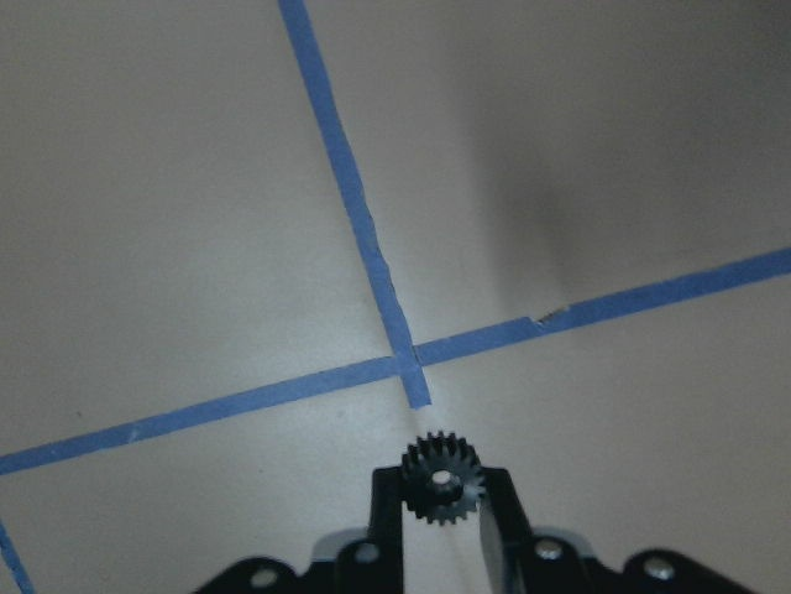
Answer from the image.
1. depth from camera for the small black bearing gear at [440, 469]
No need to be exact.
The small black bearing gear at [440, 469] sits about 148 mm away.
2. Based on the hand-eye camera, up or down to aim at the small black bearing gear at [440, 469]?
In the picture, up.
